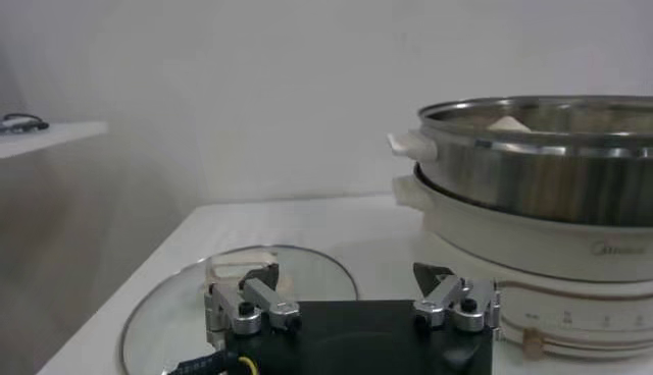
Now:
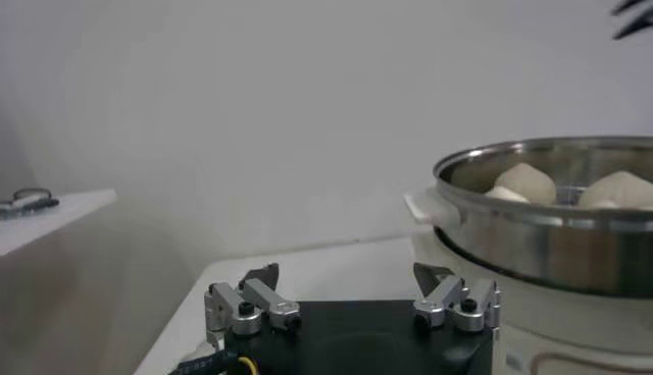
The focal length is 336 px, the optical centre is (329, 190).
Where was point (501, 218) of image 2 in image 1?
[474, 149]
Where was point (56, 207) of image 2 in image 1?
[46, 130]
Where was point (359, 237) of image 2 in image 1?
[346, 192]
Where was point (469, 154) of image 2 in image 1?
[456, 106]
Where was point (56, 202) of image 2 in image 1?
[46, 125]
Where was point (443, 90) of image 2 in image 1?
[441, 49]
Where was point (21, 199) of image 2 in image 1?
[11, 120]
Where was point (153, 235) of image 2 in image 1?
[143, 174]
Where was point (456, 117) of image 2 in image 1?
[452, 78]
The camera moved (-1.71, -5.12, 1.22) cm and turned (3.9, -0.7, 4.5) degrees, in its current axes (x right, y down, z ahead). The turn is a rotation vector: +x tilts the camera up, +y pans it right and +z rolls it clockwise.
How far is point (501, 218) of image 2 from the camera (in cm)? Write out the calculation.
Match in image 1: (474, 149)
Lens distortion: small
With the camera's turn undone = (474, 149) rotated by (-3.9, 0.7, -4.5) degrees = (475, 161)
Parallax in y = 161 − 218 = -57 px
Pixels from centre = 161 − 190 = -29 px
Depth = (focal length × move down − pixels from centre × move ahead) / parallax = (336 × (-5.12) − (-29) × 1.22) / (-57) = (-1720.32 − (-35.38)) / (-57) = -1684.94 / (-57) = 29.6 cm
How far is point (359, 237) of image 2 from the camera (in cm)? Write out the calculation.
Match in image 1: (346, 192)
Lens distortion: small
With the camera's turn undone = (346, 192) rotated by (-3.9, 0.7, -4.5) degrees = (351, 213)
Parallax in y = 213 − 237 = -24 px
Pixels from centre = 213 − 190 = 23 px
Depth = (focal length × move down − pixels from centre × move ahead) / parallax = (336 × (-5.12) − 23 × 1.22) / (-24) = (-1720.32 − 28.06) / (-24) = -1748.38 / (-24) = 72.8 cm
